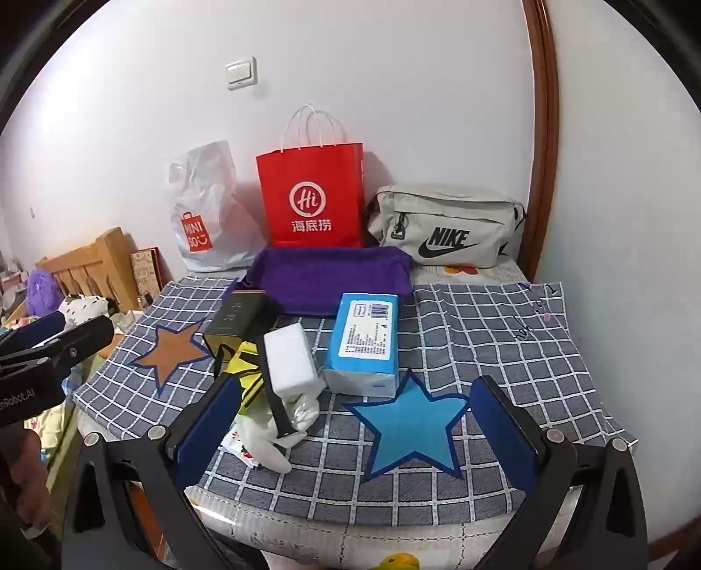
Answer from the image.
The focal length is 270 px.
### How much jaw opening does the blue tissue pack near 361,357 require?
The width of the blue tissue pack near 361,357 is 8.7 cm.

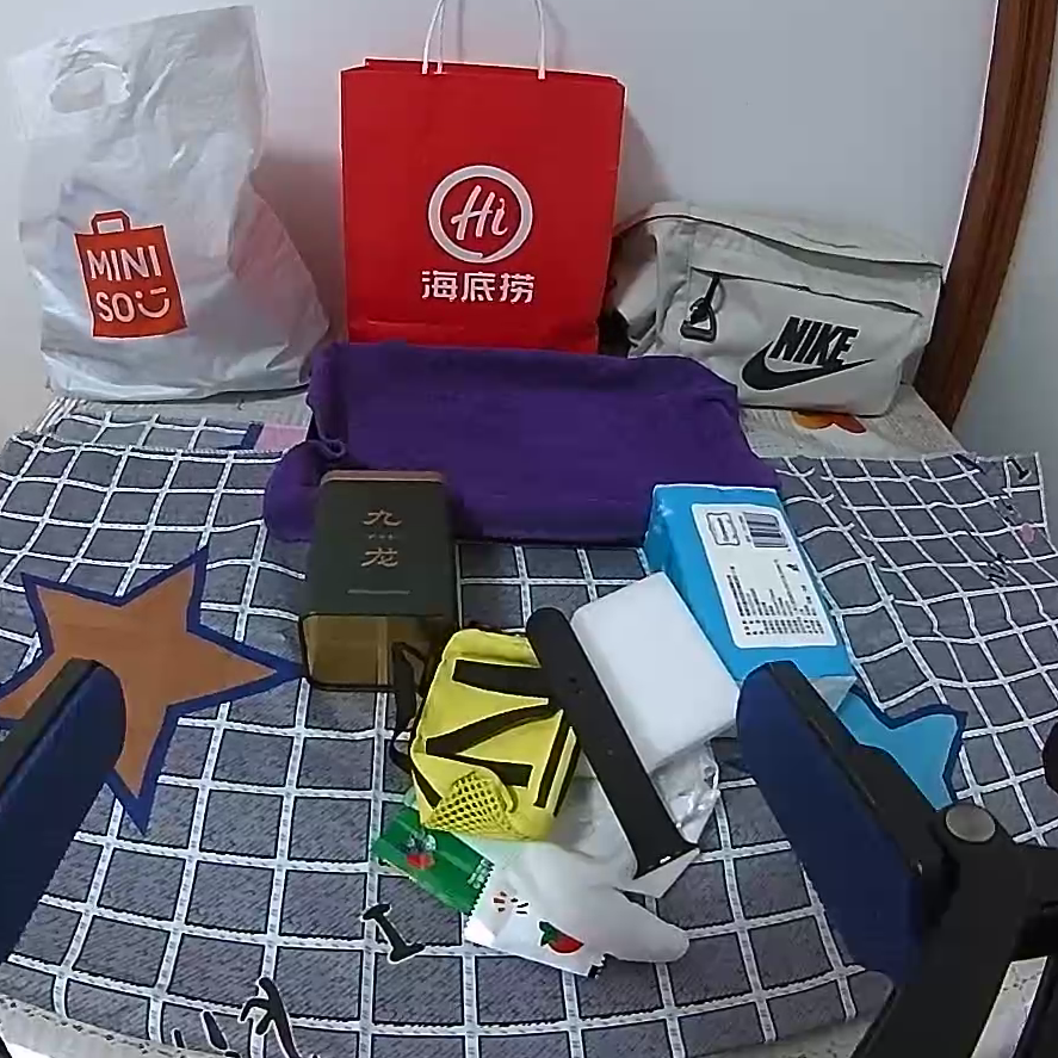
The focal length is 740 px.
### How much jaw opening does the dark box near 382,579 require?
The width of the dark box near 382,579 is 7.6 cm.

